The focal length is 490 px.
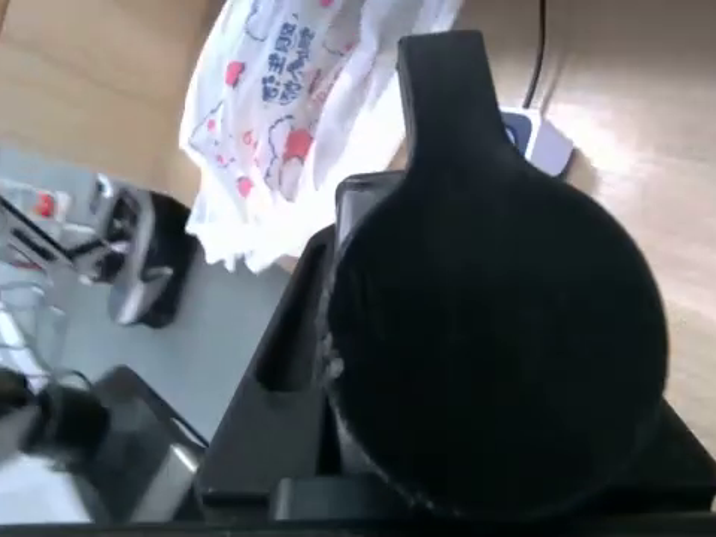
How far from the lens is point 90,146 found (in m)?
0.77

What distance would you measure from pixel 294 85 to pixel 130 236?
158.7 cm

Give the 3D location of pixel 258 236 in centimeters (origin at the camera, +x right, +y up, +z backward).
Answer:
(-8.5, 2.8, -42.5)

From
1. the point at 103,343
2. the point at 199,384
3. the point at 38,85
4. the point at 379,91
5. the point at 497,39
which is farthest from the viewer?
the point at 103,343

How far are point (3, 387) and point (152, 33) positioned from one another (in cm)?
54.6

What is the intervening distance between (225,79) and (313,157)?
0.12 m

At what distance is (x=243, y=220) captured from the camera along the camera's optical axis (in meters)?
0.48

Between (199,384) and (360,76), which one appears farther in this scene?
(199,384)

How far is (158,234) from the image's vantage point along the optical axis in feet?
6.10

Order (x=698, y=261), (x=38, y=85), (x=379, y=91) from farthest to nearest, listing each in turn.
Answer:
(x=38, y=85) > (x=379, y=91) > (x=698, y=261)

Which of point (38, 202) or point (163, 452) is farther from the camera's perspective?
point (38, 202)

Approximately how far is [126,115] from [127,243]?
124.3 centimetres

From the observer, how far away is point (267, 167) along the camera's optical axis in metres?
0.55

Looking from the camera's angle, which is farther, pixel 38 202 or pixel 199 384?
pixel 38 202

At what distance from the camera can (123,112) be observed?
2.565 ft

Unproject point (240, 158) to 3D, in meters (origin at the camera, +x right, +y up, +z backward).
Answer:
(-0.127, 0.120, -0.535)

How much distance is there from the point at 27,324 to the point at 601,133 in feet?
11.13

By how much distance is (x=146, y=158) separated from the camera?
83.4cm

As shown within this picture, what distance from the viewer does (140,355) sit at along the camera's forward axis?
2.08 m

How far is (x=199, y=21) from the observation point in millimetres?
793

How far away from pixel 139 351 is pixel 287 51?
186.5cm

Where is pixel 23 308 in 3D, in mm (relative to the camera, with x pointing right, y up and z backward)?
(-1965, -232, -2916)

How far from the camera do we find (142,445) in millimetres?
575
